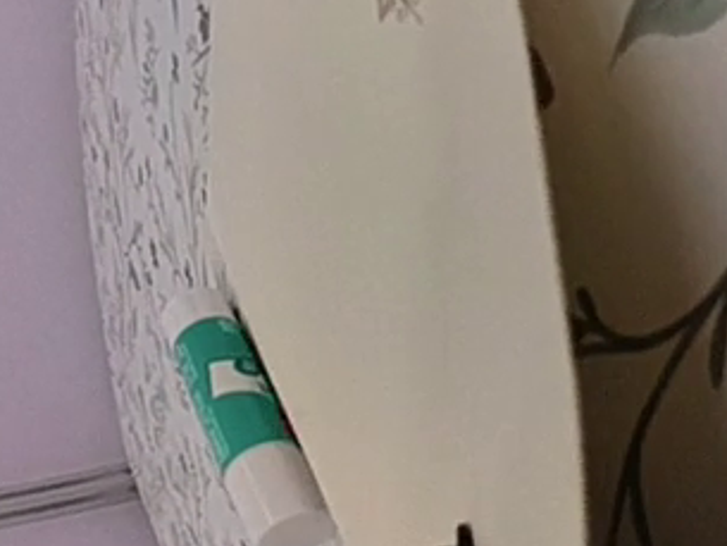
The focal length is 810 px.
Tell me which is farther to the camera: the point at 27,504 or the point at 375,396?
the point at 27,504

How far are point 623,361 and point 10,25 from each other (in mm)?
660

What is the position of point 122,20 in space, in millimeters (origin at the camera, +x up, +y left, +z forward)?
(123, 124, 387)

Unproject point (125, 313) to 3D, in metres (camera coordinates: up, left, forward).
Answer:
(-0.031, 0.171, 0.569)

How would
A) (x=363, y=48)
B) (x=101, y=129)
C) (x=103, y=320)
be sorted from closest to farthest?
(x=363, y=48) < (x=101, y=129) < (x=103, y=320)

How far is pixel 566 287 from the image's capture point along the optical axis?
104 millimetres

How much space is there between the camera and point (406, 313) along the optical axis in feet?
0.455

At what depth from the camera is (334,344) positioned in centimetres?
17.7

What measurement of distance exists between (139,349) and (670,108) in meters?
0.480

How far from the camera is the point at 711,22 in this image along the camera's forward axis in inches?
2.86

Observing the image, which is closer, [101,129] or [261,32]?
[261,32]

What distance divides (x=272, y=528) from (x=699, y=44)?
0.543 feet

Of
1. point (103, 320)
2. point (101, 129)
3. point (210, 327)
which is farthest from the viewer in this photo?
point (103, 320)

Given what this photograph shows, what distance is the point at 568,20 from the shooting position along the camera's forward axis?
9.3cm

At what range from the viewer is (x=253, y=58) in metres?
0.196

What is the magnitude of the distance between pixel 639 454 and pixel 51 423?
31.92 inches

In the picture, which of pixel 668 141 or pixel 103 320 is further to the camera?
pixel 103 320

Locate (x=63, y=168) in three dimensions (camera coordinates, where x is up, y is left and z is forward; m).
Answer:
(0.088, 0.273, 0.701)

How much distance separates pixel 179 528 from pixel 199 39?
400mm

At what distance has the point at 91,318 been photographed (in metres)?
0.778

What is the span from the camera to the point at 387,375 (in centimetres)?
15.2

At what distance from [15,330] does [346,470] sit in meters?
0.657

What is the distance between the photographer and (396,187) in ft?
0.439
